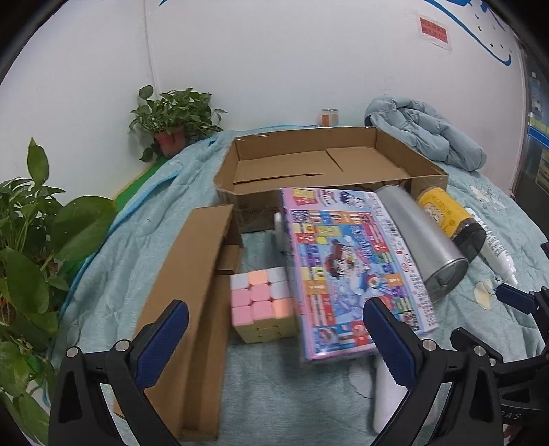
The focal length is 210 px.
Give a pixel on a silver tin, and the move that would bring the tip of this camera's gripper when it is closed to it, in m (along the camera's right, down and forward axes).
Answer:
(425, 239), offset (0.182, -0.032, 0.076)

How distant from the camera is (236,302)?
0.688 feet

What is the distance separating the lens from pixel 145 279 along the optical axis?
12.98 inches

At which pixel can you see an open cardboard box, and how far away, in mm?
[425, 178], 354 mm

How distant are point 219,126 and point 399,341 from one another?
1.273 m

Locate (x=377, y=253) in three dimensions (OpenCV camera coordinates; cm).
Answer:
(11.1, 1.6, 20.7)

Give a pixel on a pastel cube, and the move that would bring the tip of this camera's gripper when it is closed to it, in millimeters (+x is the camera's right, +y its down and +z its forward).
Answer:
(263, 300), offset (-11, 29, 77)

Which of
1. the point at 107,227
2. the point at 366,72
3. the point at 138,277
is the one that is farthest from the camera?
the point at 366,72

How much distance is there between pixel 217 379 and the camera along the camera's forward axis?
19.0 centimetres

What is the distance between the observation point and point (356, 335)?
5.86 inches

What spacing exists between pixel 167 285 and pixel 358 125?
1.328m

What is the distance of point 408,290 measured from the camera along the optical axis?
0.173m

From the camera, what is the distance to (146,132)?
0.796 meters

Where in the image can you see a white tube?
[496,248]

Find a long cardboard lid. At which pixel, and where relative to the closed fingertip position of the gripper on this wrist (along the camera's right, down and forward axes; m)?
[192, 295], offset (-0.071, 0.015, 0.039)

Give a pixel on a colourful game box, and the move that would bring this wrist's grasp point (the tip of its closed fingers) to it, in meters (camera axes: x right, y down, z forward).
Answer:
[353, 261], offset (0.079, -0.012, 0.069)

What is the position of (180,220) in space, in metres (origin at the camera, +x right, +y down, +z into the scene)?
(-0.217, -0.041, 0.455)

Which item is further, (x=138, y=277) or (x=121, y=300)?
(x=138, y=277)

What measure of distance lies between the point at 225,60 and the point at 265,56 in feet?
0.709

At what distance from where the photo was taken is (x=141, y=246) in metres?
0.394

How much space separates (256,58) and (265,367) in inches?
50.31

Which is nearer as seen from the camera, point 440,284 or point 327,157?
point 440,284

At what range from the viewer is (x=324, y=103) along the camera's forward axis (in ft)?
3.324
